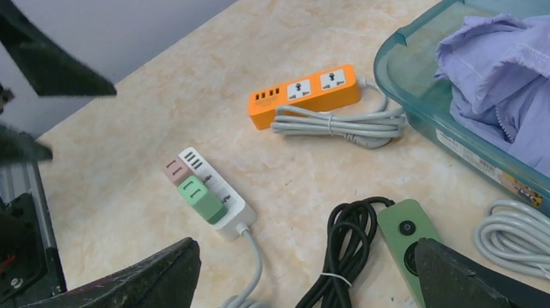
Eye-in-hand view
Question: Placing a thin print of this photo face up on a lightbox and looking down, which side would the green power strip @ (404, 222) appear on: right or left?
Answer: Right

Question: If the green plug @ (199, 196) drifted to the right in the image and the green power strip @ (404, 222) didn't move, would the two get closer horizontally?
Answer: Yes

